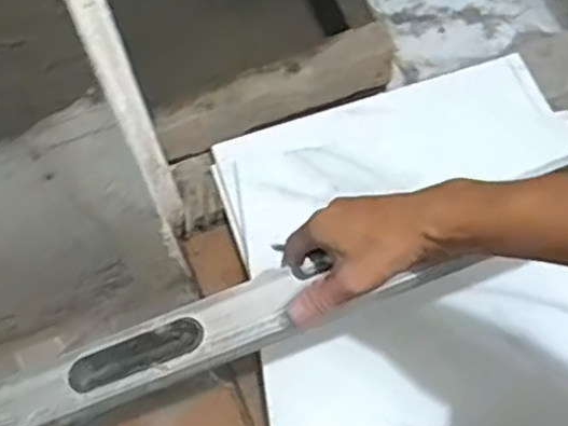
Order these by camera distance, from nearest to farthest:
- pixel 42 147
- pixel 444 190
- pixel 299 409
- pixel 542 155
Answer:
pixel 444 190, pixel 42 147, pixel 299 409, pixel 542 155

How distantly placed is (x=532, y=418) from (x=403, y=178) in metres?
0.28

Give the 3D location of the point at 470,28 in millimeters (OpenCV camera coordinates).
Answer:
(251, -247, 986)

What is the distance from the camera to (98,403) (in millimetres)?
541

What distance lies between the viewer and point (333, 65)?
0.84m

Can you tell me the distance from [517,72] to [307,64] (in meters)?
0.25

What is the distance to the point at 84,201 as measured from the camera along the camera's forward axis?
2.048 feet

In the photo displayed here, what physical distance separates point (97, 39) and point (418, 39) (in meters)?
0.54

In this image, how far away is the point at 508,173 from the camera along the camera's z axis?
79.1cm

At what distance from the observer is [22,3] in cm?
45.5

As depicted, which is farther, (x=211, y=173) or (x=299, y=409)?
(x=211, y=173)

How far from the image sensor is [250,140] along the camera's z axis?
0.84 metres

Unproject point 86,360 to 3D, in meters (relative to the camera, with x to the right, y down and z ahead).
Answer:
(-0.158, 0.119, 0.559)

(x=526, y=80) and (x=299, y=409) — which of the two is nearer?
(x=299, y=409)

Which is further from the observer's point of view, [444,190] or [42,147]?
[42,147]

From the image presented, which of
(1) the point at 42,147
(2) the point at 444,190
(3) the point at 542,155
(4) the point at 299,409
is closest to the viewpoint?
(2) the point at 444,190

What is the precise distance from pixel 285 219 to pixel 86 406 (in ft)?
1.08

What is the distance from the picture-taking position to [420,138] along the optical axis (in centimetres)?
80.8

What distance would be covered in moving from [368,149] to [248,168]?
0.14 meters

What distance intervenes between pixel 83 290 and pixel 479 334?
414 millimetres

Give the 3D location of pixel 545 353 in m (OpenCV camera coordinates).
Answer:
(0.259, 0.140, 0.702)

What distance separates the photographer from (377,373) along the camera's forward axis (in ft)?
2.31

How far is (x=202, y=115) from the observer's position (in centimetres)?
82.8
